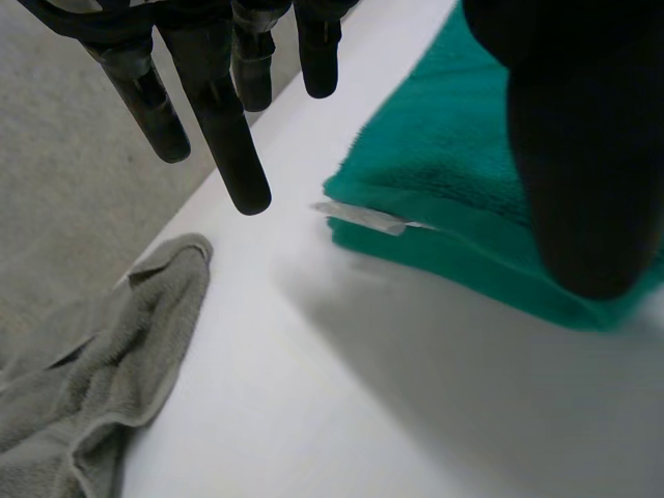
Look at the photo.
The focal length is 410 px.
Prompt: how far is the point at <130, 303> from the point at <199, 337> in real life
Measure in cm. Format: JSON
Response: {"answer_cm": 7.8}

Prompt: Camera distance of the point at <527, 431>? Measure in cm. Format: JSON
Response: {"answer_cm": 13.9}

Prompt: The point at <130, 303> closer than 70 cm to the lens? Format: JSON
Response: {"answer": true}

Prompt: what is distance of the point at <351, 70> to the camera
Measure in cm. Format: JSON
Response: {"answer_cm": 46.1}

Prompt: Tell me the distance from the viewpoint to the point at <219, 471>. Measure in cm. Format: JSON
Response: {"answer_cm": 20.8}

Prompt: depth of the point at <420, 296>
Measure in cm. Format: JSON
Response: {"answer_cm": 19.7}

